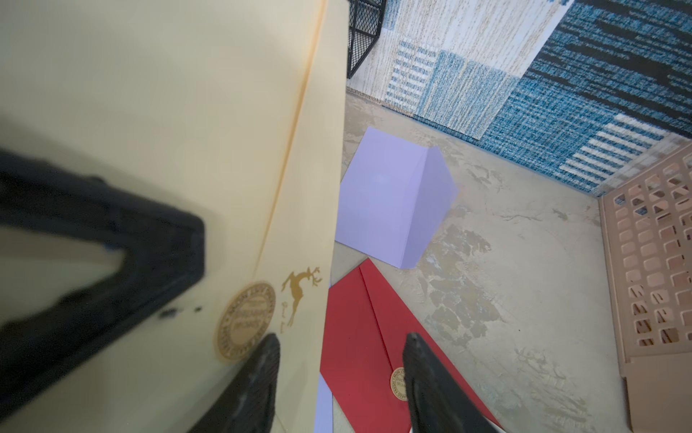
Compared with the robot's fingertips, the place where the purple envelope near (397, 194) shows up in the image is higher.
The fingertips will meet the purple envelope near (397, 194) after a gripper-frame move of 80 millimetres right, 49 millimetres down and 273 millimetres forward.
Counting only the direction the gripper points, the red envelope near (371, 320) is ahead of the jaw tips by 125 millimetres.
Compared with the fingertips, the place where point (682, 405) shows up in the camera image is lower.
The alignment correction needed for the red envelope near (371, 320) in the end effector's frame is 30 millimetres right and 125 millimetres down.
